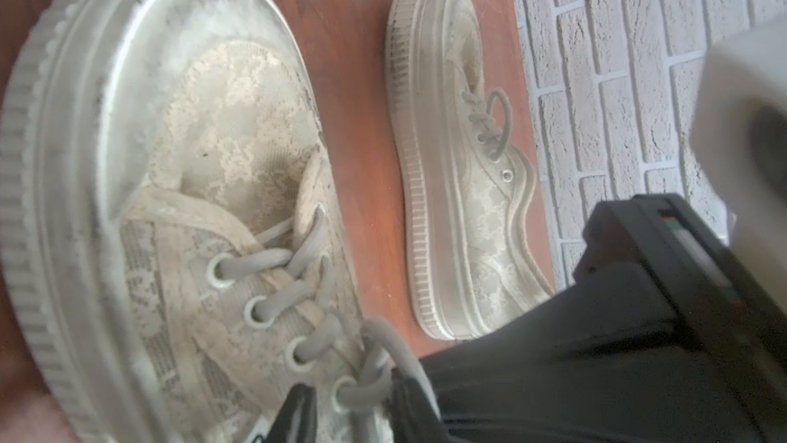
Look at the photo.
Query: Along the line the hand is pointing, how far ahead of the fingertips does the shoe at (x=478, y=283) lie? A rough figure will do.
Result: about 5 inches
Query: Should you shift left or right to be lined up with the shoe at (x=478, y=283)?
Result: right
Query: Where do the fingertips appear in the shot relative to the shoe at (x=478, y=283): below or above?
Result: below
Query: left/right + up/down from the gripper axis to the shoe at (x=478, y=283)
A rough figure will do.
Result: right by 3 inches, down by 3 inches
